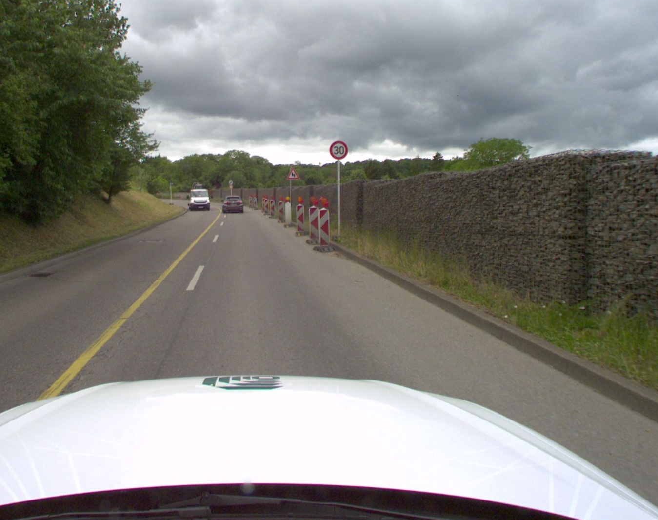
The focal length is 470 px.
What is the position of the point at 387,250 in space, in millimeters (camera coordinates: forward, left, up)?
(10982, -1162, 230)

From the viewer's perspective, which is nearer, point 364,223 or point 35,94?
point 35,94

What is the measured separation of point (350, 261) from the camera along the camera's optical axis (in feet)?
38.3

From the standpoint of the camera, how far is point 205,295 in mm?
7453

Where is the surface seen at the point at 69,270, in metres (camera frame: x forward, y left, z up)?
(9.80, 5.84, -0.30)

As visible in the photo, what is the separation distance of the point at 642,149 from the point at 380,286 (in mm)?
4043

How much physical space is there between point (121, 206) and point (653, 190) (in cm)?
2875

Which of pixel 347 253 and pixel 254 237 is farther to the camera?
pixel 254 237

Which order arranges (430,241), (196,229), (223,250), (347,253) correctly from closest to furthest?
(430,241)
(347,253)
(223,250)
(196,229)

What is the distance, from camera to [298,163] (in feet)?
98.7

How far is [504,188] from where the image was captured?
764 centimetres

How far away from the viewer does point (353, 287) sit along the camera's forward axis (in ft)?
28.2

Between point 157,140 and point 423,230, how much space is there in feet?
60.1

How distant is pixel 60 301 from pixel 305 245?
914 cm

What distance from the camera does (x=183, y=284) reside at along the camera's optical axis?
8.40 metres

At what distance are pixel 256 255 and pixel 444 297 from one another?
21.5 ft

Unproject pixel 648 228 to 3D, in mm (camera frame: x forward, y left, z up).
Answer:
(5549, -3139, 361)

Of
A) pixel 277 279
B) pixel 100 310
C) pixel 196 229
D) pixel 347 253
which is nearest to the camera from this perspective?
pixel 100 310

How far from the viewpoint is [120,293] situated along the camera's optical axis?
24.5 ft

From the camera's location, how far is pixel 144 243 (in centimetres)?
1585

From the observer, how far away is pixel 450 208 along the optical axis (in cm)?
936

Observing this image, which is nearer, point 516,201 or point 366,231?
point 516,201

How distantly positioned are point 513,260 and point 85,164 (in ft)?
49.4
